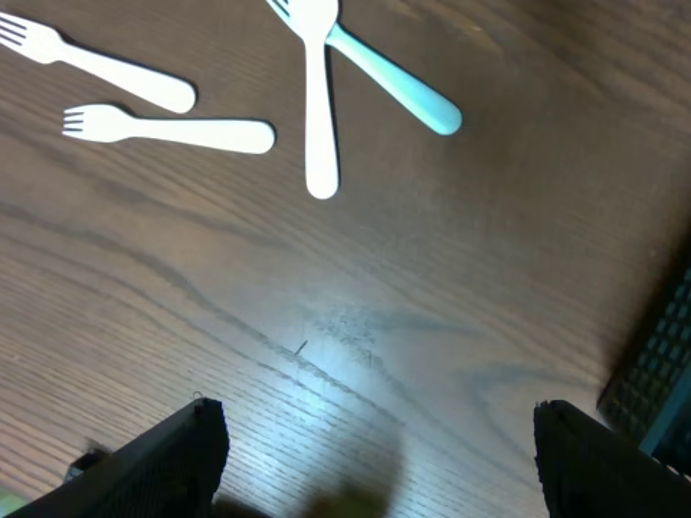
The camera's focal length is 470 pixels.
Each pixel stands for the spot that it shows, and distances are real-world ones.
Between pixel (x=79, y=189) and pixel (x=68, y=487), the distance is thirty-five centimetres.
The z-distance from the camera to pixel (x=554, y=269) is thirty-one centimetres.
The camera is separated from pixel (x=113, y=341) by thirty-six centimetres.
Of pixel (x=543, y=351) and pixel (x=15, y=199), the one nearer the lens is pixel (x=543, y=351).
In this image, the depth of pixel (x=163, y=232) is roughly thirty-five centimetres.
